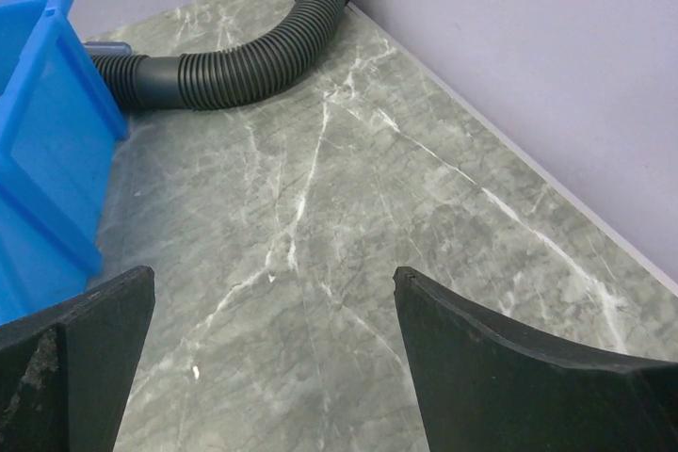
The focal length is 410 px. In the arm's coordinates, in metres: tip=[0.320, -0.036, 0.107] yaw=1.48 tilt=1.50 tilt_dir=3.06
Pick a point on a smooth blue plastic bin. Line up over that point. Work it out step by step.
Smooth blue plastic bin: pixel (32, 151)
Where the gripper would land: (305, 362)
Error right in the picture ≈ -0.143 m
Error up in the picture ≈ 0.097 m
Picture right, in the arm's axes = (cos(yaw), sin(yaw)) = (cos(1.48), sin(1.48)) = (0.091, 0.996)
Picture up, in the arm's axes = (-sin(yaw), cos(yaw)) = (-0.996, 0.091)
Move = error right × picture right + error up × picture up = -0.143 × (0.091, 0.996) + 0.097 × (-0.996, 0.091) = (-0.110, -0.134) m
New position = tip + move = (0.320, -0.036) + (-0.110, -0.134) = (0.210, -0.170) m
Distance to move = √((-0.110)² + (-0.134)²) = 0.173 m
Already lined up (within 0.02 m)? 0.173 ≥ 0.02, so no
